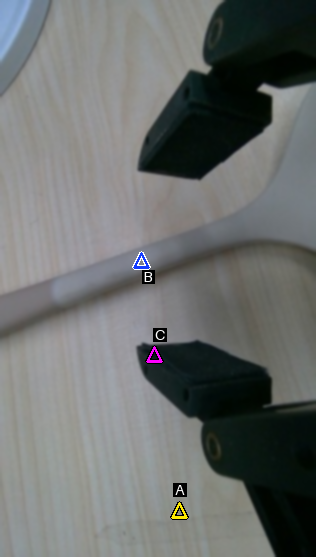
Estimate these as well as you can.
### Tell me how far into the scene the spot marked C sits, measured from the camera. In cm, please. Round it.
9

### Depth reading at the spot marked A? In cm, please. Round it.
13

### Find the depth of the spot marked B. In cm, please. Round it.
13

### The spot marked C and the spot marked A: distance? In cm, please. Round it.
9

